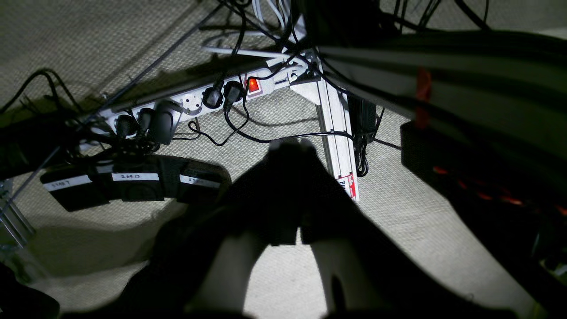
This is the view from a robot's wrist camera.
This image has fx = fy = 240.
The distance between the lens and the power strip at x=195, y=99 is 0.417 m.
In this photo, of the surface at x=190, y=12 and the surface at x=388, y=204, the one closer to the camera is the surface at x=190, y=12.
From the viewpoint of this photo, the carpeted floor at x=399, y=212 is 0.794 m away.
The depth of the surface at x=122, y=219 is 0.563 m.
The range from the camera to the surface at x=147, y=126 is 0.419 m.
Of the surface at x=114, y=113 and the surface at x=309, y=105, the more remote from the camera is the surface at x=309, y=105.
